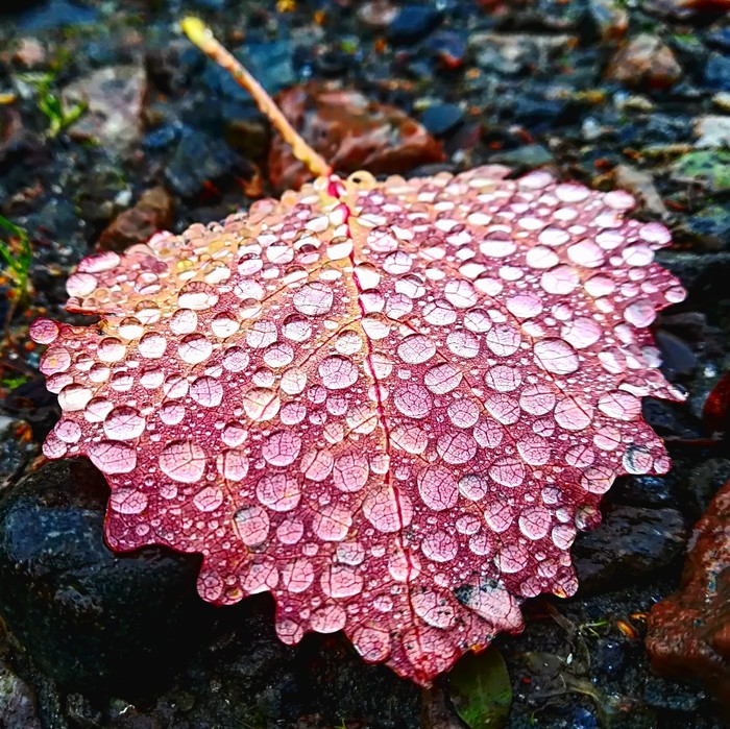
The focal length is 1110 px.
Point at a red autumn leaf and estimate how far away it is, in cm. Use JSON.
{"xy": [370, 396], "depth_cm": 10.3}
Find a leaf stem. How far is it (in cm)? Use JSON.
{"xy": [254, 92], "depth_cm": 13.8}
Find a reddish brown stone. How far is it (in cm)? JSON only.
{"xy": [348, 135], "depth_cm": 15.2}
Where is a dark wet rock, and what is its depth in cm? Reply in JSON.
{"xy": [698, 609], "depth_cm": 10.4}
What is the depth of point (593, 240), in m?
0.118
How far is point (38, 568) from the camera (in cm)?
10.5
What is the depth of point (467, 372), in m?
0.106
